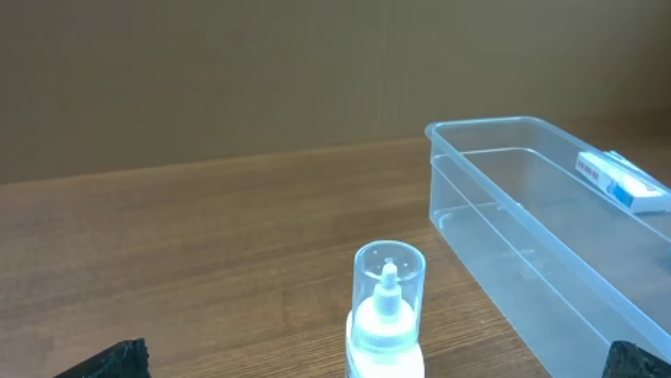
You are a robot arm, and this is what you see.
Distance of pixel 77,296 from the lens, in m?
roughly 0.392 m

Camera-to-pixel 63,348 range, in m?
roughly 0.342 m

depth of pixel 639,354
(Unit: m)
roughly 0.079 m

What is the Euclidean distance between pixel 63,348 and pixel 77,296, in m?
roughly 0.058 m

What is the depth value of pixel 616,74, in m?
roughly 0.725 m

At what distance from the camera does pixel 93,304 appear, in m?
roughly 0.381 m

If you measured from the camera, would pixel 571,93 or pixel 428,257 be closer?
pixel 428,257

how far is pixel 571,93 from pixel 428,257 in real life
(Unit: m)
roughly 0.468 m

